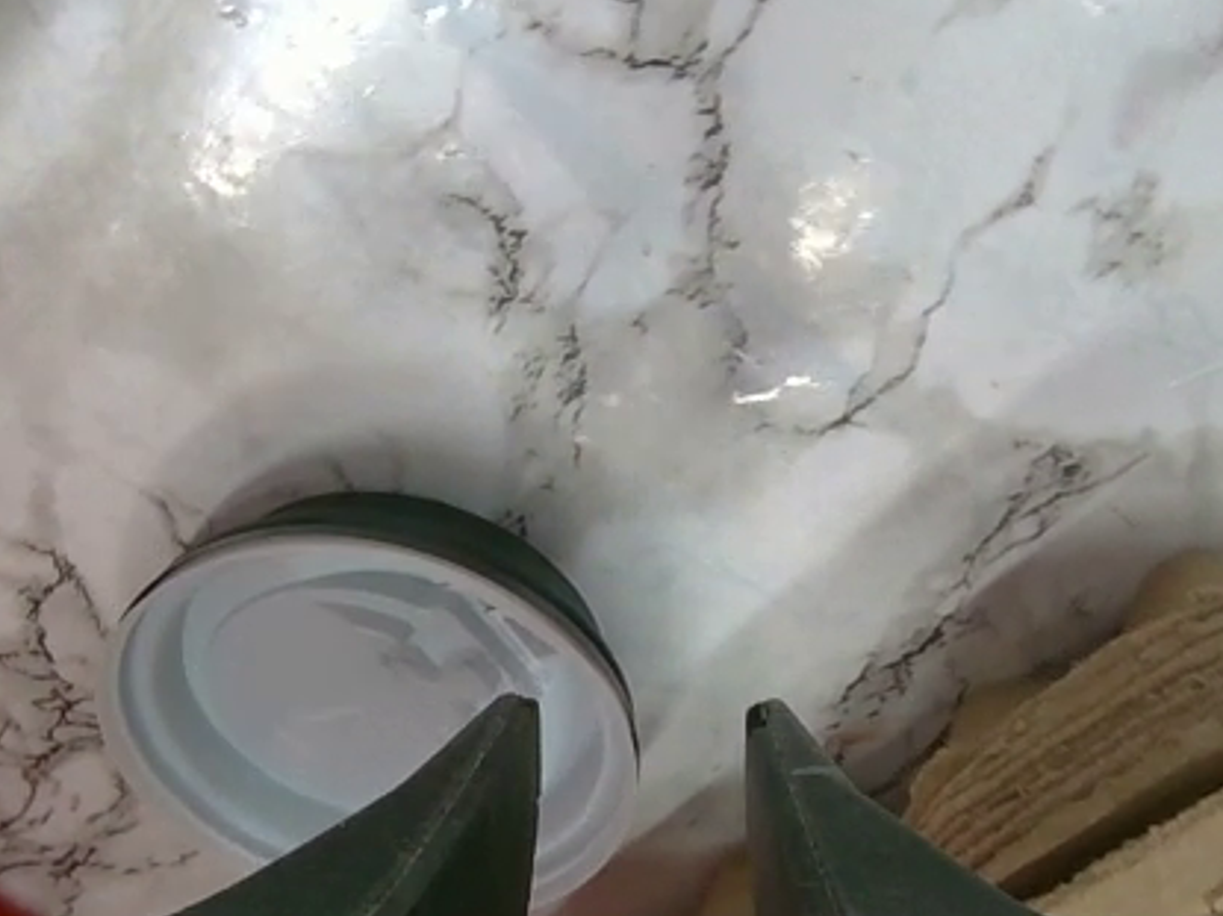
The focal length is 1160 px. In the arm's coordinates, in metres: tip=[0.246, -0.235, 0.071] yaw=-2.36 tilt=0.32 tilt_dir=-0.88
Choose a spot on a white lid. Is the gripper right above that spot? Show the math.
White lid: at (290, 675)
Spot straight below the gripper: (642, 498)
Gap right in the picture ~ -0.066 m
Gap up in the picture ~ -0.032 m
Picture right, in the arm's axes = (cos(yaw), sin(yaw)) = (cos(-2.36), sin(-2.36)) = (-0.710, -0.704)
Picture up, in the arm's axes = (-sin(yaw), cos(yaw)) = (0.704, -0.710)
Move = gap right * picture right + gap up * picture up = -0.066 * (-0.710, -0.704) + (-0.032) * (0.704, -0.710) = (0.024, 0.069) m
Target = tip + move = (0.246, -0.235) + (0.024, 0.069) = (0.270, -0.166) m
Length of the move = sqrt(0.024**2 + 0.069**2) = 0.073 m
Lined up (within 0.02 m)? 0.073 >= 0.02, so no
